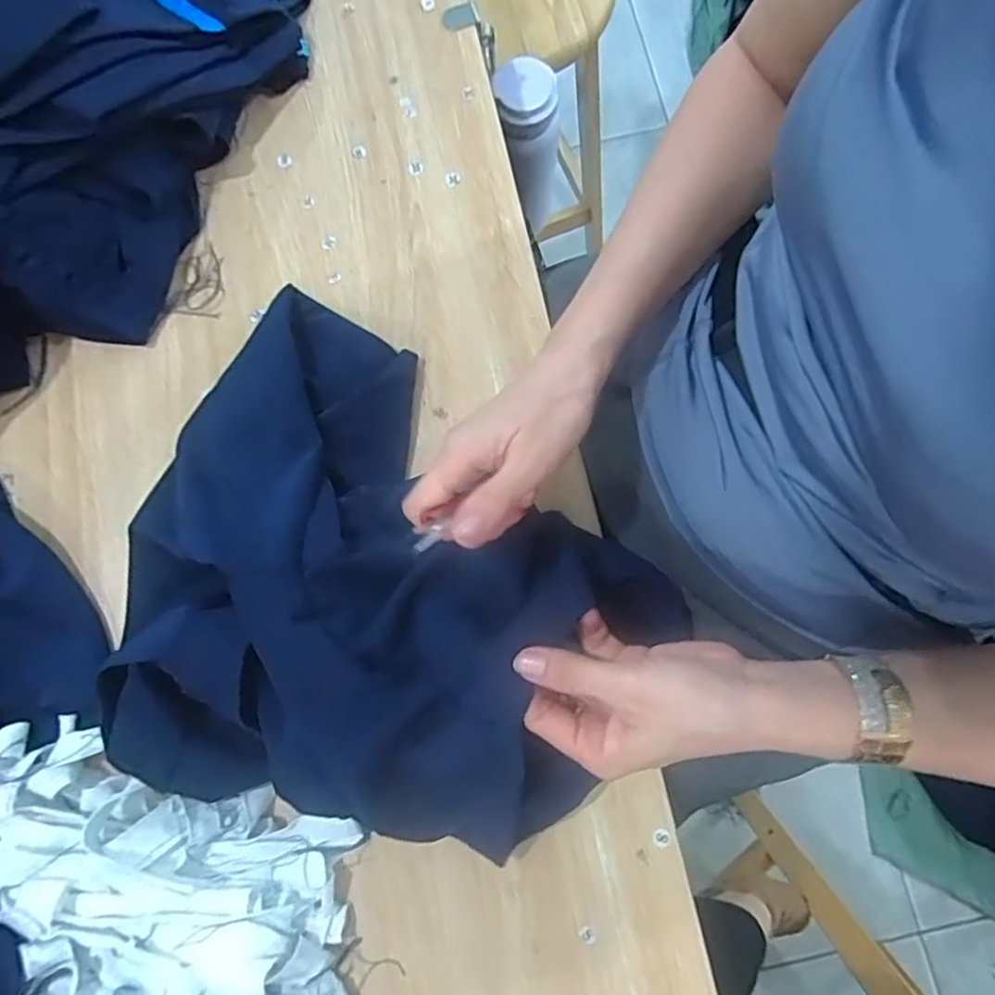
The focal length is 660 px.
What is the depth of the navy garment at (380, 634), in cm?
40.7
